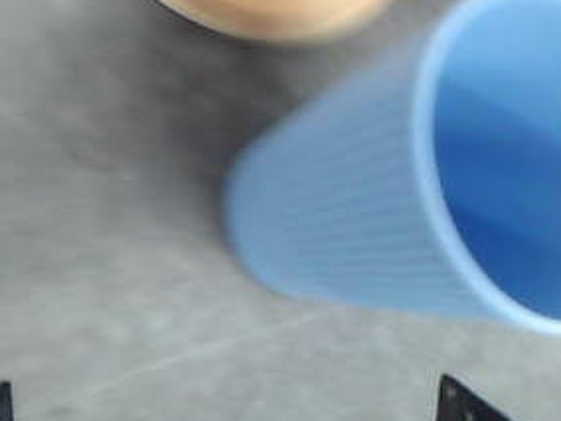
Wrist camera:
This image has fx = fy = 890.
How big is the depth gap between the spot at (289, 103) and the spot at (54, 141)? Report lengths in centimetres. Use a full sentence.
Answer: Along the optical axis, the spot at (289, 103) is offset behind the spot at (54, 141) by 4.7 cm.
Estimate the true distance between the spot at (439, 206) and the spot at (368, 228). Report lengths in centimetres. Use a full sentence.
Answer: The segment joining the spot at (439, 206) and the spot at (368, 228) has a length of 2.6 cm.
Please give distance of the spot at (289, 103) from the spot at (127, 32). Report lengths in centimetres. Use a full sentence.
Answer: The vector from the spot at (289, 103) to the spot at (127, 32) has a length of 6.2 cm.
